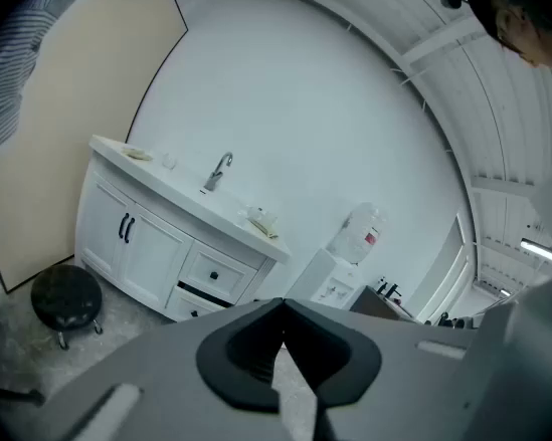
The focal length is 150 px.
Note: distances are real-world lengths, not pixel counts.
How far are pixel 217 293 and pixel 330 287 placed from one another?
2.355 feet

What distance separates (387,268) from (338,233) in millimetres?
859

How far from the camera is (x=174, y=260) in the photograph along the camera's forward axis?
55.9cm

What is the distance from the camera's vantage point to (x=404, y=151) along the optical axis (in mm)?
1104

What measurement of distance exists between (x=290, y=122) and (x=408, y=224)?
153.1cm

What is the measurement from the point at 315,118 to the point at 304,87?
0.802 feet

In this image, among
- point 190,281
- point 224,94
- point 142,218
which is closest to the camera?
point 142,218

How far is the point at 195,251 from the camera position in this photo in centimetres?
56.6

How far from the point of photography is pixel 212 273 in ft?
1.95

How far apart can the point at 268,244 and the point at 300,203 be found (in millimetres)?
578

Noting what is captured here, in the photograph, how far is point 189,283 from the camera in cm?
59.2

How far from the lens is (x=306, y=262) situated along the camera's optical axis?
3.838 feet

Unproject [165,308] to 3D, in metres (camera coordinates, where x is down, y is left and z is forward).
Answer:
(0.431, 0.553, 0.591)

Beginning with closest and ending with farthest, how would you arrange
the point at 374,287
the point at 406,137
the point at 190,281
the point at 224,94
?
the point at 190,281
the point at 224,94
the point at 406,137
the point at 374,287

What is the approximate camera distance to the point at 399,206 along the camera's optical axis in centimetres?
121.8

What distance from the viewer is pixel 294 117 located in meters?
0.92

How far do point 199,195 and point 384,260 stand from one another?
172.9cm

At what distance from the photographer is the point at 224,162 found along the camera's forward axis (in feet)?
2.95

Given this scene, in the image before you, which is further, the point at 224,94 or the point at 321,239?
the point at 321,239

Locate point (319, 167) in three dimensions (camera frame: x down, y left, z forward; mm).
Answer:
(-380, -303, 1021)

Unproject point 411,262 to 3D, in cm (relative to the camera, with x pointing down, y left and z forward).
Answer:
(50.8, -167.3, 143.9)

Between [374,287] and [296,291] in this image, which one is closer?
[296,291]

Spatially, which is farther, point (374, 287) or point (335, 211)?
point (374, 287)
